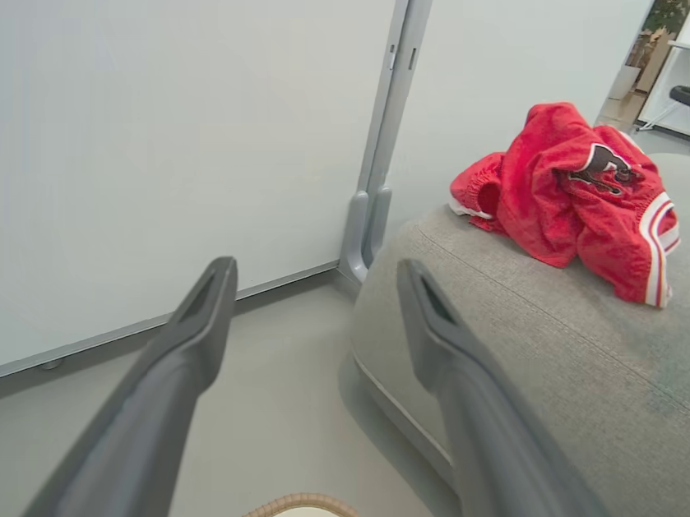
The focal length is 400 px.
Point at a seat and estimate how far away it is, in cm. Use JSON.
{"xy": [676, 394], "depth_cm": 31.2}
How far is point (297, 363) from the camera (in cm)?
71.0
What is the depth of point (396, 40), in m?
0.67
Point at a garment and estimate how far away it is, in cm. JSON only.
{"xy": [566, 192], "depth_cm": 40.7}
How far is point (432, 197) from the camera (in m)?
0.98
